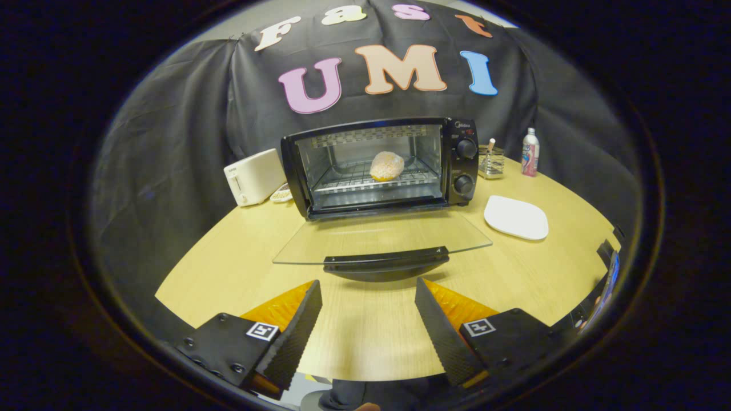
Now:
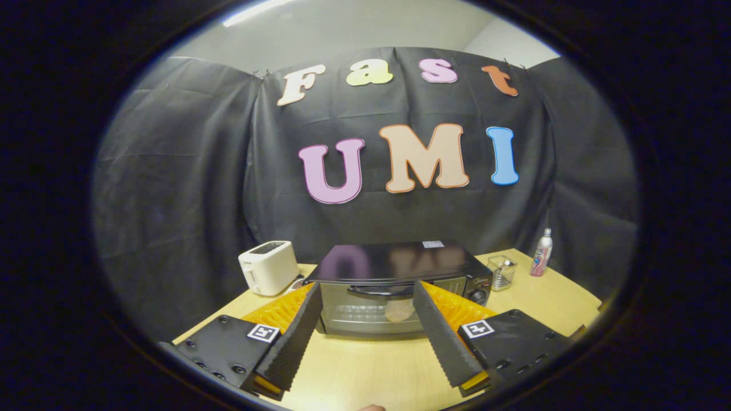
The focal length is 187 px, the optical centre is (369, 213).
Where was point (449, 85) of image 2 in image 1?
[421, 22]
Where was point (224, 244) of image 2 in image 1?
[211, 173]
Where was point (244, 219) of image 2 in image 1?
[229, 148]
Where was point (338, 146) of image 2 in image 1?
[316, 66]
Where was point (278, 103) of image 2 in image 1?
[256, 49]
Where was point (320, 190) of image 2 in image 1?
[301, 103]
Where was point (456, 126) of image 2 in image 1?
[429, 47]
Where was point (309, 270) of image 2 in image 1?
hidden
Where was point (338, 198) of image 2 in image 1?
[320, 107]
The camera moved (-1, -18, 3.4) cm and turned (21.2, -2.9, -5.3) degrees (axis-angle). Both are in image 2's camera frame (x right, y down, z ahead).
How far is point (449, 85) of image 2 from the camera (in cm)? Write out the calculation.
Match in image 1: (421, 22)
Lens distortion: too large to triangulate
Depth: about 62.8 cm
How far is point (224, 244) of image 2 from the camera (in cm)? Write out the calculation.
Match in image 1: (211, 173)
Lens distortion: too large to triangulate
Depth: about 67.5 cm
